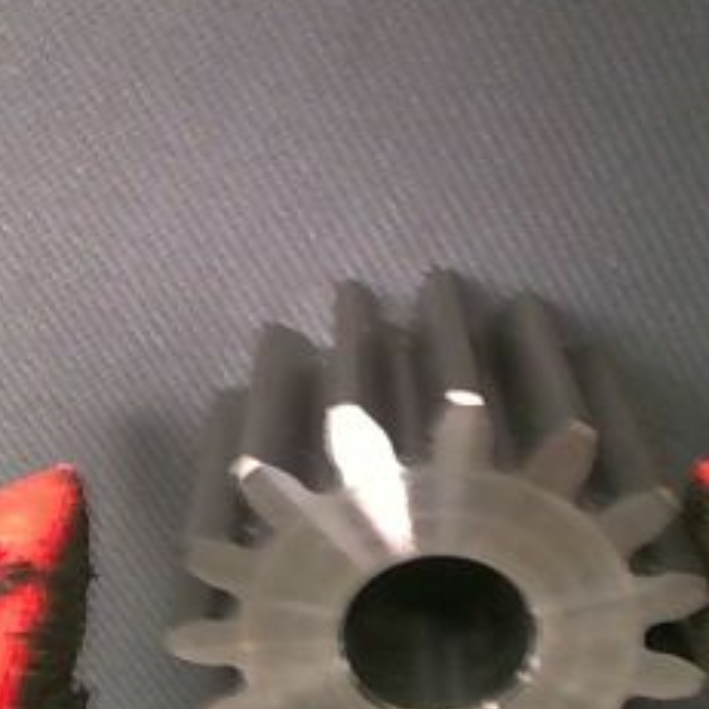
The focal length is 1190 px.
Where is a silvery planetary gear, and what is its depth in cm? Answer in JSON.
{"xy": [434, 507], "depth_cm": 8.3}
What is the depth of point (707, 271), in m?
0.107
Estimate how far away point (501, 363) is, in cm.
9.6
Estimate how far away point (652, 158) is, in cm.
10.4
